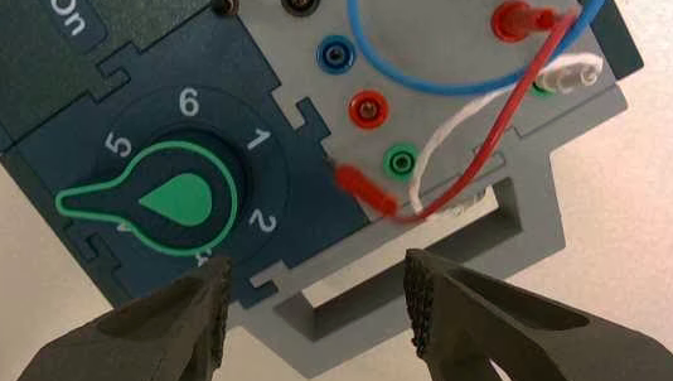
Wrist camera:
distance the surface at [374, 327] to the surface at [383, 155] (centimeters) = 7
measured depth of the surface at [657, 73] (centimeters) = 28
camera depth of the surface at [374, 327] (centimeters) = 22
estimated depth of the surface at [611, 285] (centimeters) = 31
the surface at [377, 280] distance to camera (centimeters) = 24
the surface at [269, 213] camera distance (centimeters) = 20
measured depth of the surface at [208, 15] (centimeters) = 18
